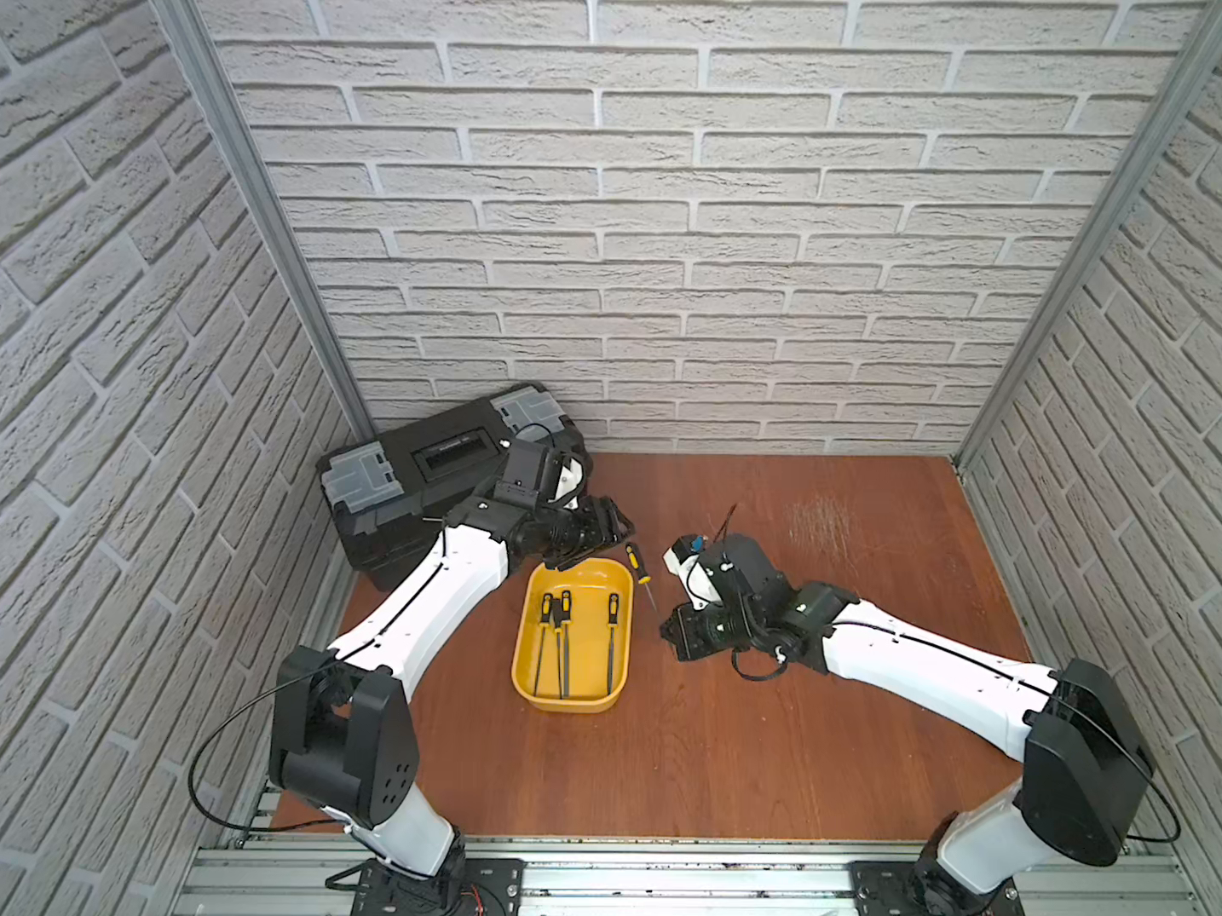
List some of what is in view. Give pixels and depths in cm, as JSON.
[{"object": "aluminium mounting rail frame", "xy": [600, 887], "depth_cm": 77.2}]
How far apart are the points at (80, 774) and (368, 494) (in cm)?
45.3
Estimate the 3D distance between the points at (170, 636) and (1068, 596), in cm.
125.3
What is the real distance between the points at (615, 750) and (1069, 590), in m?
0.75
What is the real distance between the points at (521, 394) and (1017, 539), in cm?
92.2
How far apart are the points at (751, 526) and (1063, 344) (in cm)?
58.1
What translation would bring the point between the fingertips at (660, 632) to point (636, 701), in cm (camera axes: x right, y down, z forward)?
-3.4, 11.8, 8.4
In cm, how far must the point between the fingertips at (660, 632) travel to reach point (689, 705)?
15.7
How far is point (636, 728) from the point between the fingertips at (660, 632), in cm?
16.5
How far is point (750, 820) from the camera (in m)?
0.82
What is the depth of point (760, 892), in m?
0.77
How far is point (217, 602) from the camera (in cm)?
80.3
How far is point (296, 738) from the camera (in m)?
0.46
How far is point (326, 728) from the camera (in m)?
0.48
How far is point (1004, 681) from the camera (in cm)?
48.1
